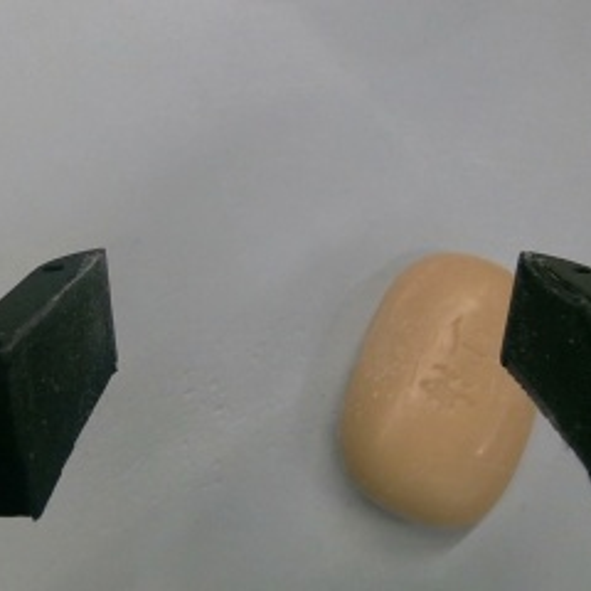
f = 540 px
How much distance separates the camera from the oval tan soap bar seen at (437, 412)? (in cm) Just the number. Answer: 15.9
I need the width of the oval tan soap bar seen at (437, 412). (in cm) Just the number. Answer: 5.6
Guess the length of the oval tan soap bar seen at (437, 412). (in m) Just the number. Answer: 0.089
